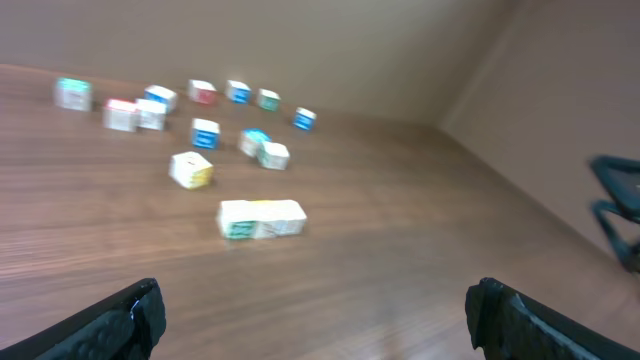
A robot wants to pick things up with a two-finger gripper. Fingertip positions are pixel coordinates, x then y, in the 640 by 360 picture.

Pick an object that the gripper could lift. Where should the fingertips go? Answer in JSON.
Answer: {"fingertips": [[182, 133], [223, 141]]}

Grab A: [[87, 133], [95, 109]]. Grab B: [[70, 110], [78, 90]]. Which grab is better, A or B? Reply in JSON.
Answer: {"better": "B", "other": "misses"}

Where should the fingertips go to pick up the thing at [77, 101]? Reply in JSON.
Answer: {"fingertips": [[45, 100], [101, 104]]}

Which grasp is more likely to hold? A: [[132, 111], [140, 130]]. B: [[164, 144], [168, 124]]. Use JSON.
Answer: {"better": "A", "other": "finger_hits_object"}

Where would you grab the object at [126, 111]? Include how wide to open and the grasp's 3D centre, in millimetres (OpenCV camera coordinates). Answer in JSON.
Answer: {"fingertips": [[101, 118], [167, 121]], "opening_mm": 82, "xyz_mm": [-255, -84, 446]}

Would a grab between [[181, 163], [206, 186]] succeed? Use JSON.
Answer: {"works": true}

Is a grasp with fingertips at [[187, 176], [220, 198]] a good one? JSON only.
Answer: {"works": false, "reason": "finger_hits_object"}

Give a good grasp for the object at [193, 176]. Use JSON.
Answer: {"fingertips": [[169, 185], [213, 170]]}

